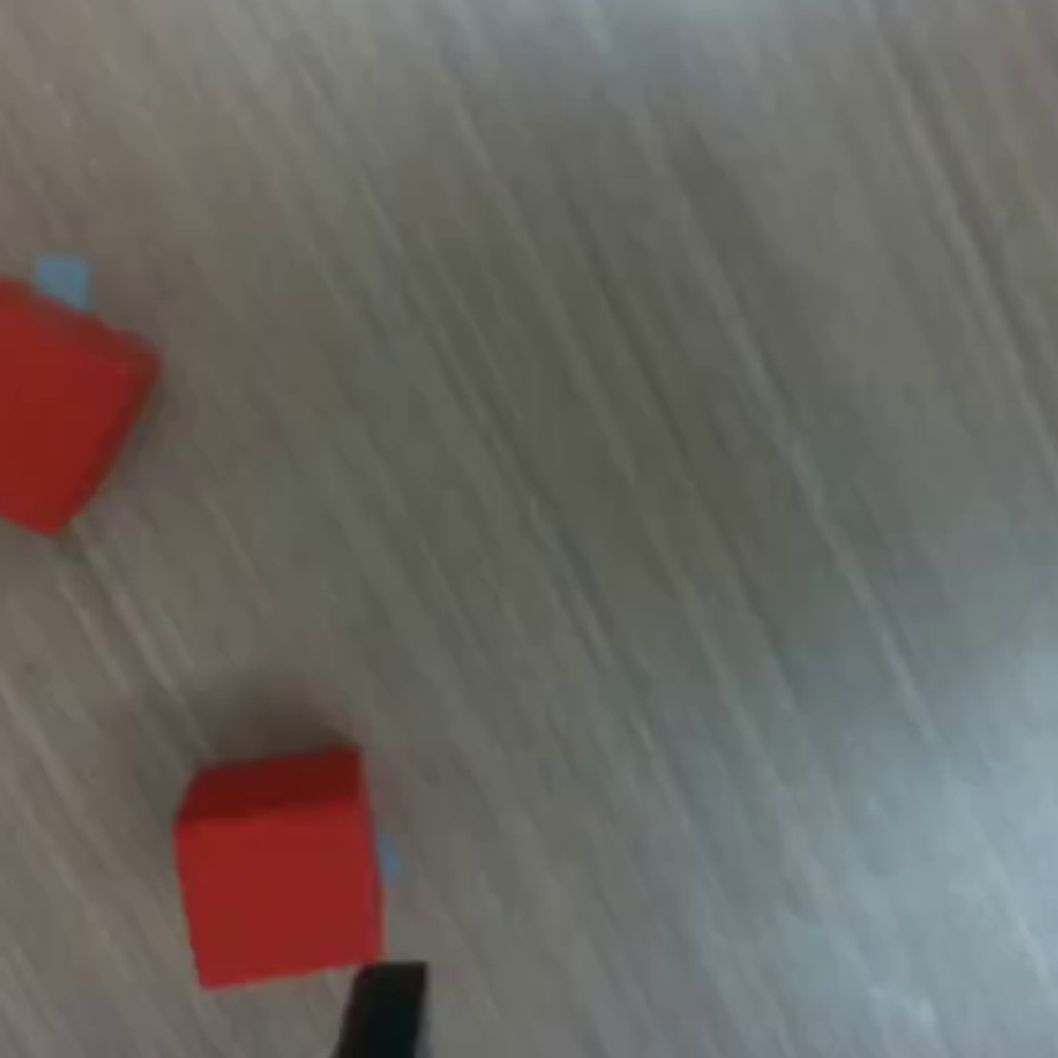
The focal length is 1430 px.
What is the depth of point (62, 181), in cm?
20.8
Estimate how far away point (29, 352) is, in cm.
18.5
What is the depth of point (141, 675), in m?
0.219
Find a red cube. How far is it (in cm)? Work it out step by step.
Location: (277, 860)
Endpoints: (263, 761), (293, 974)
Apparent size = √((293 - 263)² + (974 - 761)²) = 215 px
Actual size ≈ 3.2 cm
Depth = focal length × actual size / apparent size = 1430 × 3.2 / 215 = 21.3 cm
